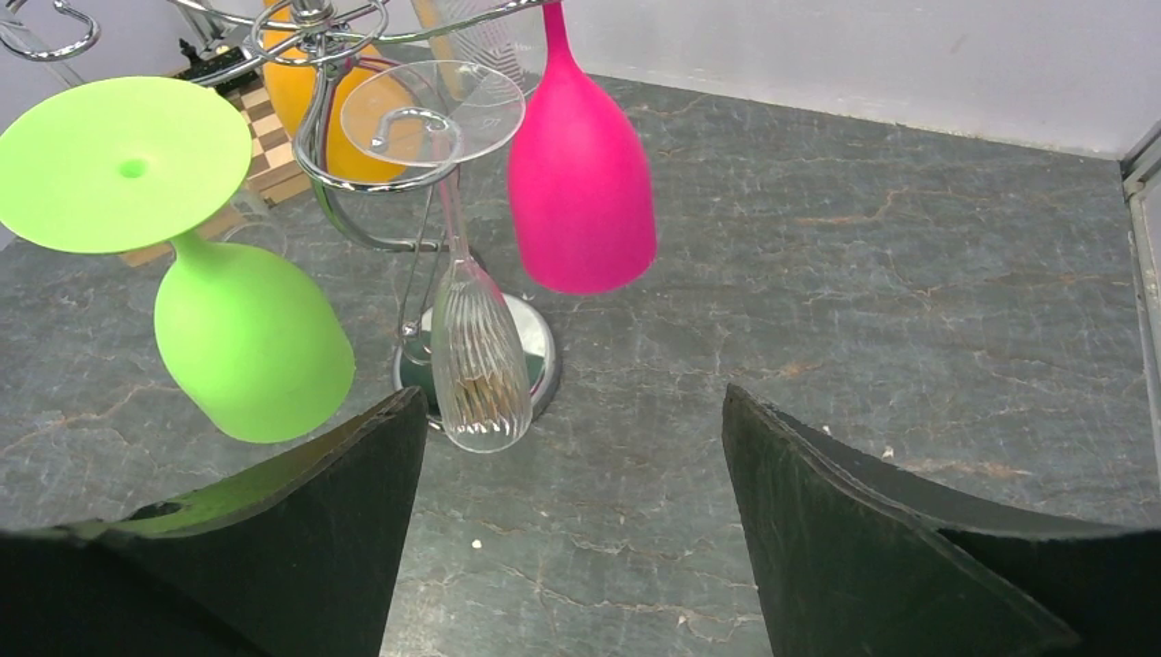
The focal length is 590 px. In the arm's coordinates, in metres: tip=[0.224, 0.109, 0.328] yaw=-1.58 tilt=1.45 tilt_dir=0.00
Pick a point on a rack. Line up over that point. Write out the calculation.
Rack: at (321, 34)
Going straight down, the gripper lands at: (615, 594)
Offset right in the picture: about -0.105 m
Offset up in the picture: about 0.165 m
Picture right, in the arm's axes = (cos(yaw), sin(yaw)) = (cos(-1.58), sin(-1.58)) = (-0.009, -1.000)
Picture up, in the arm's axes = (-sin(yaw), cos(yaw)) = (1.000, -0.009)
Move = offset right * picture right + offset up * picture up = -0.105 * (-0.009, -1.000) + 0.165 * (1.000, -0.009) = (0.166, 0.104) m
New position = tip + move = (0.224, 0.109) + (0.166, 0.104) = (0.390, 0.213) m
Length of the move = sqrt(0.166^2 + 0.104^2) = 0.196 m
Lined up before the move (within 0.02 m)? 0.196 >= 0.02, so no
